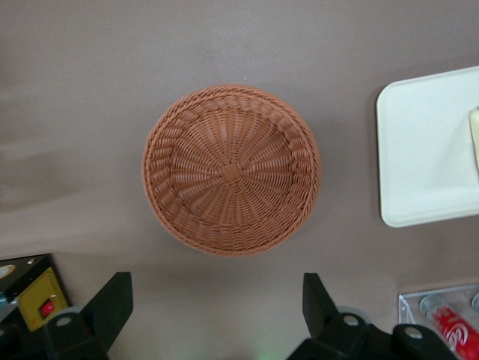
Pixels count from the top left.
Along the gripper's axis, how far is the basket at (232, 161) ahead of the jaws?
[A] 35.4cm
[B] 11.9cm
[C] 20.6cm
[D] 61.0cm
[A]
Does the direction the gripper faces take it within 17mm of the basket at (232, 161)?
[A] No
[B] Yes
[A]
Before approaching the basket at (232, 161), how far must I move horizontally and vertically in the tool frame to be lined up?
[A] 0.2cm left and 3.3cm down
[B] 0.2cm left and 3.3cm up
[B]
